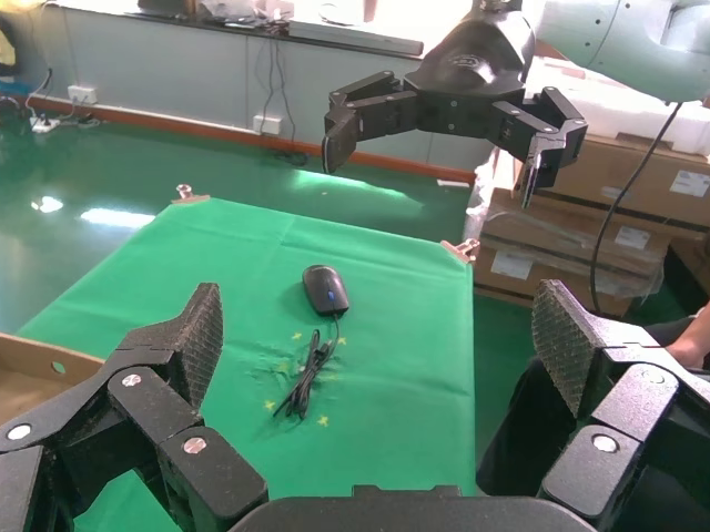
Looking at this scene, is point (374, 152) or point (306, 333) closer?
point (306, 333)

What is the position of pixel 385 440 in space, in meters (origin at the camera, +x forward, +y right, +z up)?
(0.547, 0.035, -0.199)

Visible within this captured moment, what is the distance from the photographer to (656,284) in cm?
194.8

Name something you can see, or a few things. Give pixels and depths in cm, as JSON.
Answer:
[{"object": "dark mouse", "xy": [325, 290], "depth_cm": 72.9}]

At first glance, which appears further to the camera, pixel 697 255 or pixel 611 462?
pixel 697 255

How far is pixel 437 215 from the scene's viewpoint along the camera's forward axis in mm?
2806

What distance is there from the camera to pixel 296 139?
10.800ft

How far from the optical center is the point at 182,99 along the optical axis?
129.85 inches

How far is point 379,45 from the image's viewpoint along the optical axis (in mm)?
2867

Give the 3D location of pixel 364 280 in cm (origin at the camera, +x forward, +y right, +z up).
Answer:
(80.8, 1.6, -2.5)

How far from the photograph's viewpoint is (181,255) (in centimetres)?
81.9

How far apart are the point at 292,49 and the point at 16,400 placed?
9.441 feet

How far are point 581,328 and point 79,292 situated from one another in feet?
2.486

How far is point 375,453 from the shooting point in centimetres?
53.1

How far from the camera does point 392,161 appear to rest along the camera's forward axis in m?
3.354

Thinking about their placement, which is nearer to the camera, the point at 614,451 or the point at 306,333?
the point at 614,451

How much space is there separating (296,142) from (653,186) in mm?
2218

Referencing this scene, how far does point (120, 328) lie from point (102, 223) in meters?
1.993
